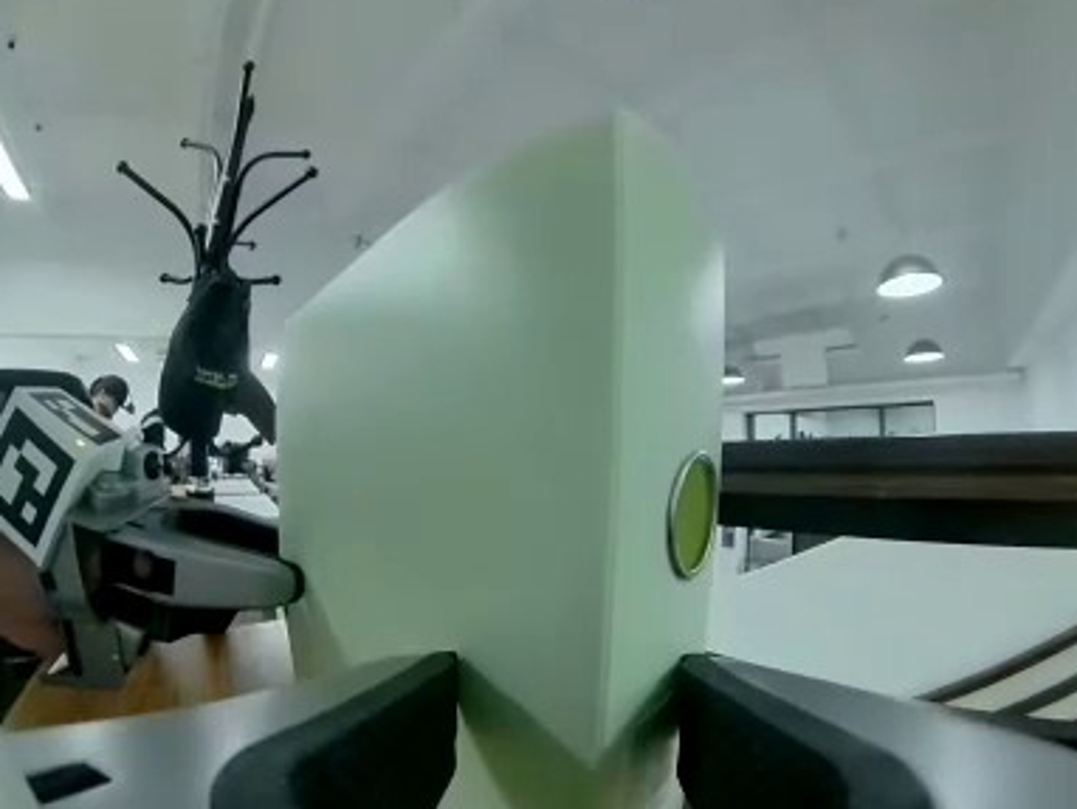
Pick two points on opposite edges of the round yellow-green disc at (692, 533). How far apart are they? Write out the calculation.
Physical size ≈ 3.1 cm
Opposite edges: (692, 455), (692, 579)
Apparent size = 579 - 455 = 124 px
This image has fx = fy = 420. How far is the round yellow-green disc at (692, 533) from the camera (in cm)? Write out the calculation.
Depth = focal length · physical size / apparent size = 420 · 3.1 / 124 = 10.5 cm
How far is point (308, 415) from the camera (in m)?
0.17
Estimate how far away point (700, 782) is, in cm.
8.6
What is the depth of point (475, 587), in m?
0.10
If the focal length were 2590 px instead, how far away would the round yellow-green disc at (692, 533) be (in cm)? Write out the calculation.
Depth = focal length · physical size / apparent size = 2590 · 3.1 / 124 = 64.8 cm
